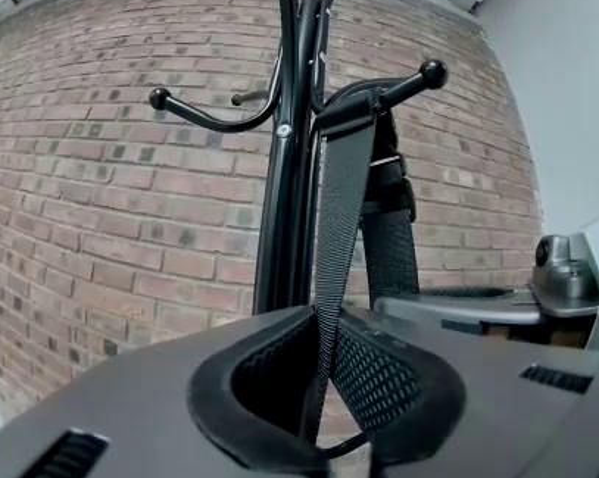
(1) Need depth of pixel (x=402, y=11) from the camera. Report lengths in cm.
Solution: That's 59.5 cm.
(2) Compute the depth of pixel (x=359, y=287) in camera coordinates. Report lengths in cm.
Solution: Depth: 48.6 cm.
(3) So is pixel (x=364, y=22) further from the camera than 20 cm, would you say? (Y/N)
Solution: Y
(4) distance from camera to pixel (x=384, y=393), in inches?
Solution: Its depth is about 2.8 in.
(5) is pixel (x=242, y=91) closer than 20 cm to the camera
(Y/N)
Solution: N
